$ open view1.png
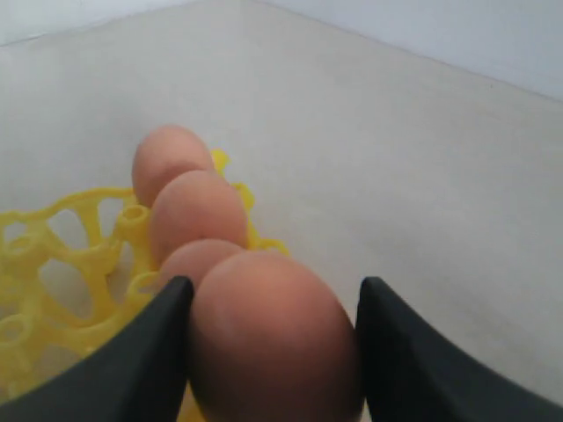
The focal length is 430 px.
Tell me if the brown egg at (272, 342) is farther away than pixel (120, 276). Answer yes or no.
No

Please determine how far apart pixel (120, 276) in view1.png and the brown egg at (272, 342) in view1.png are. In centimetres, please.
15.4 cm

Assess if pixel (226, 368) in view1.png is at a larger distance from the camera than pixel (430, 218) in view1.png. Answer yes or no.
No

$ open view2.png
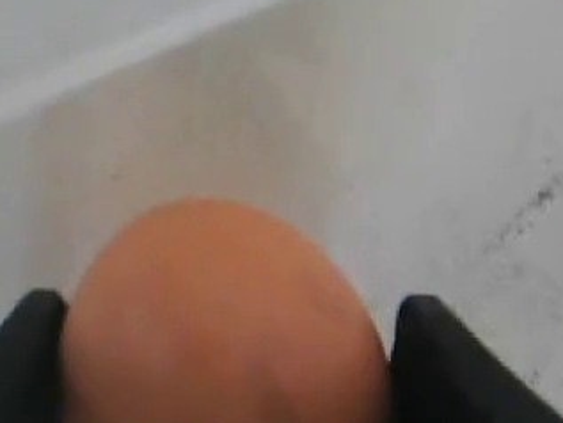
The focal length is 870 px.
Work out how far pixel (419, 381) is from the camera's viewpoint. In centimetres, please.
10.7 cm

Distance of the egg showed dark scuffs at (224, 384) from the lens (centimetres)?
10.6 cm

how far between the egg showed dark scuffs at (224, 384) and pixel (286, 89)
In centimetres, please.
4.7 cm

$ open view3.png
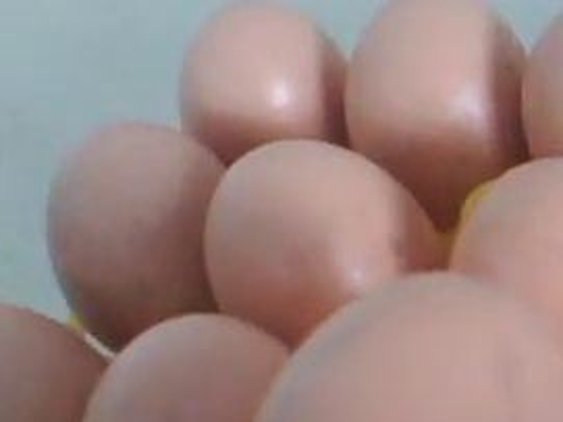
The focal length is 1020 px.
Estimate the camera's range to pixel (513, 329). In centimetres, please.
10.7 cm

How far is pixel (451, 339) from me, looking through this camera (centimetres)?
10.4 cm

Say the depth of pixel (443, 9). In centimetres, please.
22.5 cm

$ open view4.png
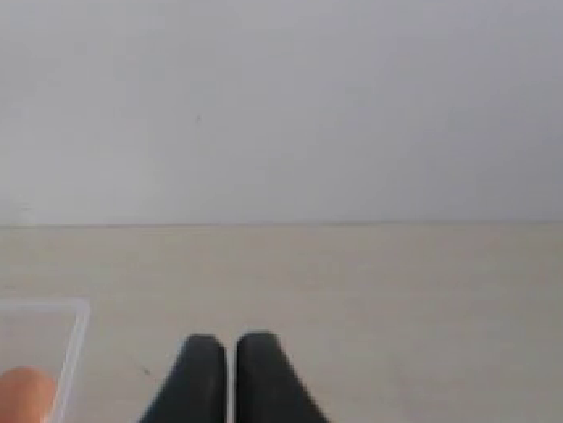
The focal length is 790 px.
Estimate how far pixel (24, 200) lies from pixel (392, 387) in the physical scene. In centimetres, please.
35.7 cm

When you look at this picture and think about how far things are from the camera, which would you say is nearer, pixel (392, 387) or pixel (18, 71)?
Pixel (392, 387)

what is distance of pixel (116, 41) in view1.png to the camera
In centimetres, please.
56.3 cm

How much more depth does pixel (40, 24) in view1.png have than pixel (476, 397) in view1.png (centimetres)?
54.5 cm

